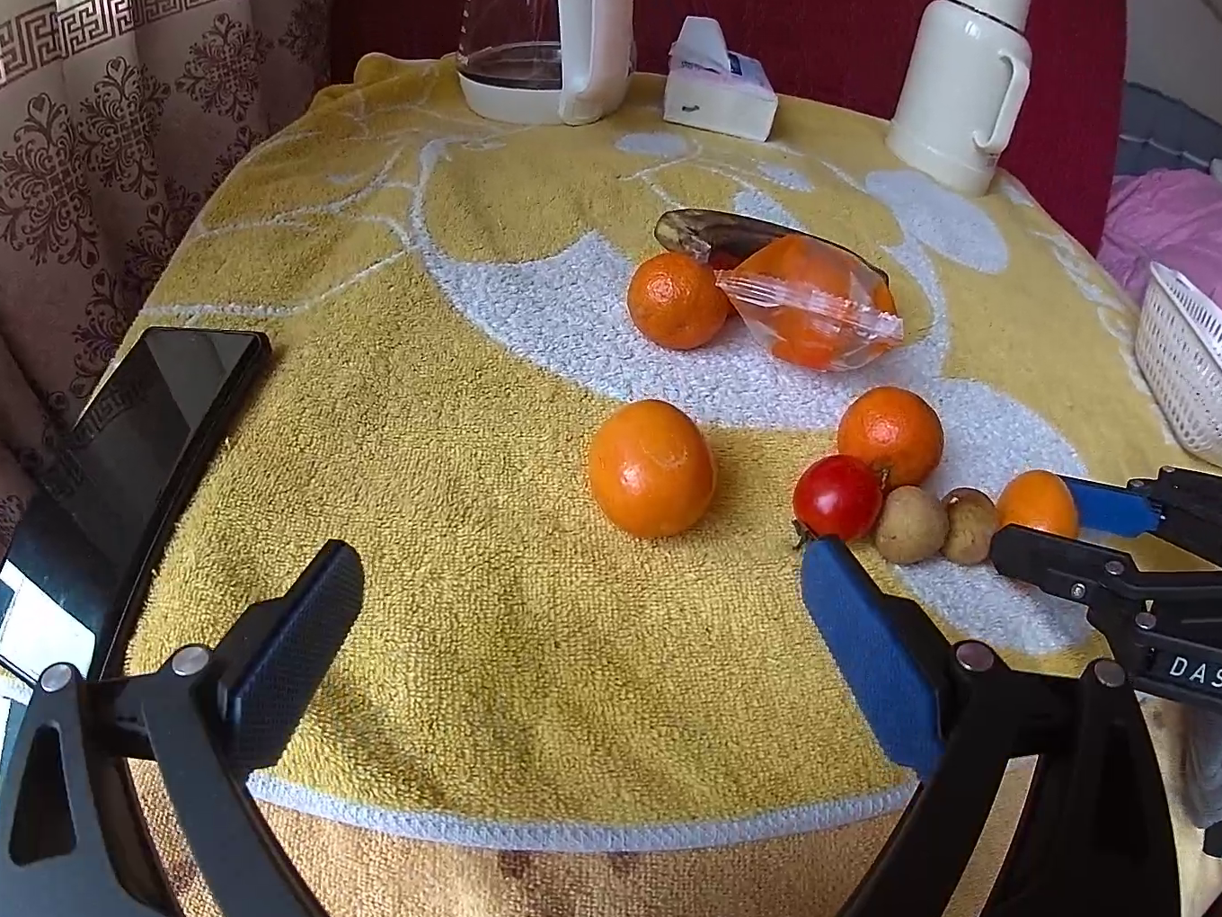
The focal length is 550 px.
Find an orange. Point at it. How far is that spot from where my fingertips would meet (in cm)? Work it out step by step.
Where the fingertips would meet: pixel (580, 529), depth ≈ 13.1 cm
Orange: pixel (649, 463), depth ≈ 14.9 cm
Forward = object depth - fingertip depth = 14.9 - 13.1 = 1.8 cm
Right of the fingertips ≈ 1.9 cm
Down from the fingertips ≈ -1.3 cm
Total distance = √(forward² + right² + down²) = √(1.8² + 1.9² + (-1.3)²) = 2.9 cm
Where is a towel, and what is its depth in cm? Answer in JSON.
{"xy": [549, 681], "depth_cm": 12.8}
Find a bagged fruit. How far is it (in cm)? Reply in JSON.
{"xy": [813, 305], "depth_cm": 18.4}
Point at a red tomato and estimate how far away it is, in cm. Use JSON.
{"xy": [838, 495], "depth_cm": 15.3}
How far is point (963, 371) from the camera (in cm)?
23.1
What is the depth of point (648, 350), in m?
0.224
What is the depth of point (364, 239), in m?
0.263
